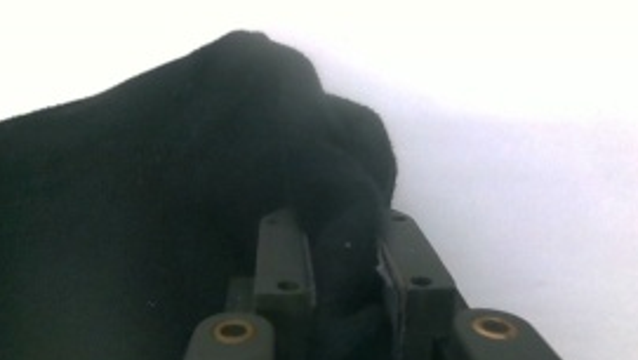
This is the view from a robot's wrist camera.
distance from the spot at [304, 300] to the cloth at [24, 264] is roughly 5.0 inches
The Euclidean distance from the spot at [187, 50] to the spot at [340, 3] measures 3.1 inches.
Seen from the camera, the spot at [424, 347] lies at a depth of 3.1 inches.
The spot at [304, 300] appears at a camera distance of 3.1 inches.
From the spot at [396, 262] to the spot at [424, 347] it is 0.6 inches.
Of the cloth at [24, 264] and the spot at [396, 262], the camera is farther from the cloth at [24, 264].
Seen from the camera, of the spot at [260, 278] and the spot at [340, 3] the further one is the spot at [340, 3].
